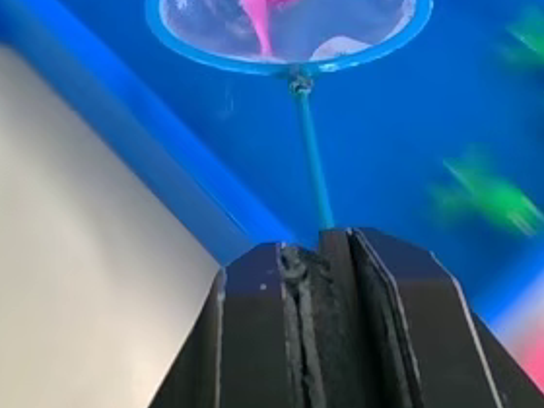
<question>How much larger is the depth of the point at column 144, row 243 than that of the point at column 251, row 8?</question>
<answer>0.094 m</answer>
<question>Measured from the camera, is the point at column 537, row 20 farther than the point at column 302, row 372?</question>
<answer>Yes</answer>
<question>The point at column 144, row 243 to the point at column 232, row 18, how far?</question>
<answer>0.121 m</answer>
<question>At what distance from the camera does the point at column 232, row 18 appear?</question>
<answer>0.199 m</answer>
